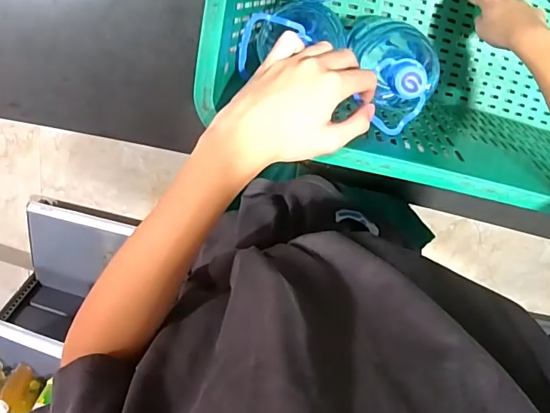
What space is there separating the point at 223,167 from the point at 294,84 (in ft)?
0.280

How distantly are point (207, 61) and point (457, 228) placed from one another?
53.91 inches

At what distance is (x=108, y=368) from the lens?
32.9 cm

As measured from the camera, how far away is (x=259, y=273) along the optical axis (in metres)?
0.368

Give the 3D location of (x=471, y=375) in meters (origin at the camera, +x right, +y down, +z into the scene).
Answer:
(0.120, 0.103, 0.252)

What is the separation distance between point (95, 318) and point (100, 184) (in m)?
1.353

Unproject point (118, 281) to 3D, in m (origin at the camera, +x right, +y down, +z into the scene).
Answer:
(-0.130, 0.061, 0.365)

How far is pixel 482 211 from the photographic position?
0.724 meters

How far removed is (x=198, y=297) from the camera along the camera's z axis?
421 mm

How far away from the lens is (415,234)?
592 millimetres

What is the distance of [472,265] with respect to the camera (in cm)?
160.4

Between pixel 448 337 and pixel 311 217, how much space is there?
254mm

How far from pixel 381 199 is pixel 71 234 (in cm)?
117.0

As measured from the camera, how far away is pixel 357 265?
38.3cm

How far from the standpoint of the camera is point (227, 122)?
355 millimetres

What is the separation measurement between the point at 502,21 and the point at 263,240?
1.220ft

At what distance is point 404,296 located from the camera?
0.330 meters

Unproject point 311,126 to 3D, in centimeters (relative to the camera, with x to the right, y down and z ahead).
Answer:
(2.8, -6.3, 36.2)
